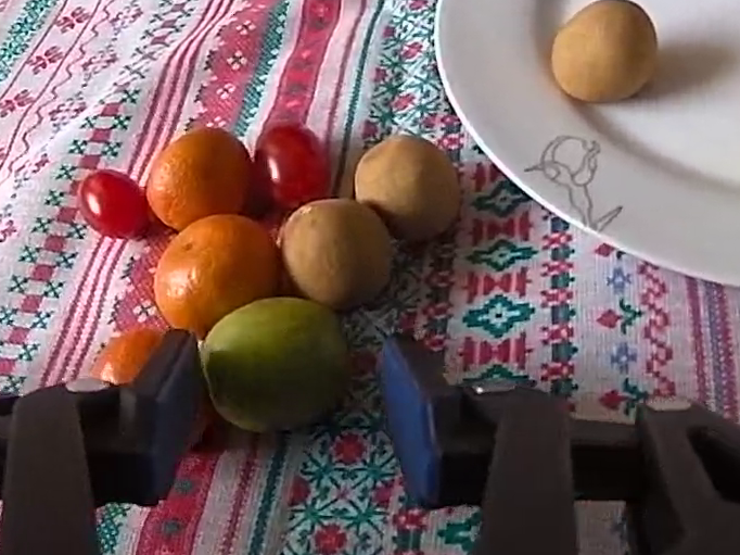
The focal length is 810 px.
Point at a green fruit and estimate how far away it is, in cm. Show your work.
Location: (276, 363)
Endpoints: (260, 300), (293, 430)
Apparent size = √((293 − 260)² + (430 − 300)²) = 134 px
Actual size ≈ 2.9 cm
Depth = focal length × actual size / apparent size = 810 × 2.9 / 134 = 17.5 cm
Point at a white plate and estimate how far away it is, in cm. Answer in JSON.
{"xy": [469, 37], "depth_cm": 23.4}
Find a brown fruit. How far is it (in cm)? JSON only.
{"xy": [604, 49], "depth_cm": 19.6}
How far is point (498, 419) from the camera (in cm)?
9.4
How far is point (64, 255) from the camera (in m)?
0.25
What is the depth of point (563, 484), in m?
0.07
